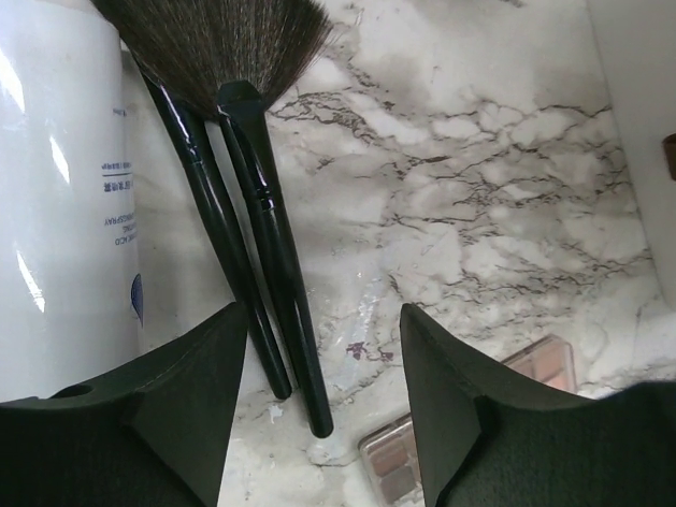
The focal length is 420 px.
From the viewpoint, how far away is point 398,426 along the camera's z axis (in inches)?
8.30

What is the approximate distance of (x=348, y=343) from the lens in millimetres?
193

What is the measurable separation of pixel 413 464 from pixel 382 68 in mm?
193

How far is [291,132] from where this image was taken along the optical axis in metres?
0.16

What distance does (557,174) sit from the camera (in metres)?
0.21

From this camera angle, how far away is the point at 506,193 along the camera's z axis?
20.5 cm

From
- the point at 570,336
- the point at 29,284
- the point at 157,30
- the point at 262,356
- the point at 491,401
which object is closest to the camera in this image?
the point at 491,401

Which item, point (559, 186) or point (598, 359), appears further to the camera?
point (598, 359)

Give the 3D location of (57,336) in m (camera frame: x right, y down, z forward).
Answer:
(-0.076, 0.023, 0.114)

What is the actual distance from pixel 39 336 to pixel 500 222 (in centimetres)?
19.1

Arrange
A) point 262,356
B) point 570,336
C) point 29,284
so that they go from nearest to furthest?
point 29,284 < point 262,356 < point 570,336

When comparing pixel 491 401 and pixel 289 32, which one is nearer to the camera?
pixel 491 401

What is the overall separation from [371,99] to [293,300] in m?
0.09

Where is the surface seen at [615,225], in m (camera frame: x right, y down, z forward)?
(0.158, -0.016, 0.237)

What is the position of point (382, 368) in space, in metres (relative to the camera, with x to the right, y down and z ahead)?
(0.021, 0.056, 0.203)

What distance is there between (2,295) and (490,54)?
19.8 centimetres

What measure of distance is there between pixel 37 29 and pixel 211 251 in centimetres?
8.5

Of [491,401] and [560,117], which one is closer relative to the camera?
[491,401]

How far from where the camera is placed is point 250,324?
170mm

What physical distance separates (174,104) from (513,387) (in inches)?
5.11

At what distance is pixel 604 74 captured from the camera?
210mm

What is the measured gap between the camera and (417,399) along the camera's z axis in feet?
0.37

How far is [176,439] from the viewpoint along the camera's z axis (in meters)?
0.08
